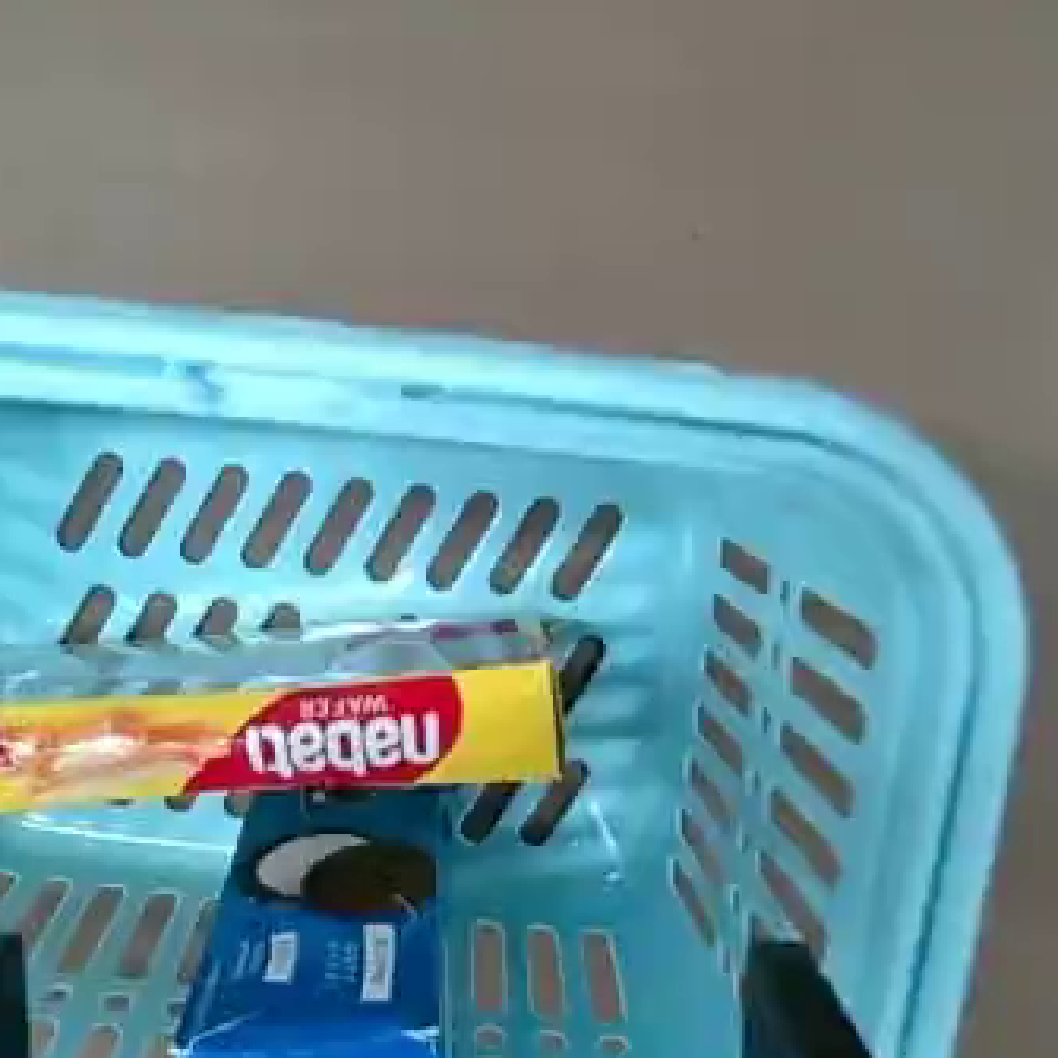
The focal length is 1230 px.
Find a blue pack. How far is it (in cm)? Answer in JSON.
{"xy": [330, 1002], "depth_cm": 28.8}
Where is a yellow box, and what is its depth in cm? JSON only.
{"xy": [213, 740], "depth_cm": 34.5}
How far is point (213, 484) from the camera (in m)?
0.43
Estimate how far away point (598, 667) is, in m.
0.44
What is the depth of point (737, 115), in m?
0.41
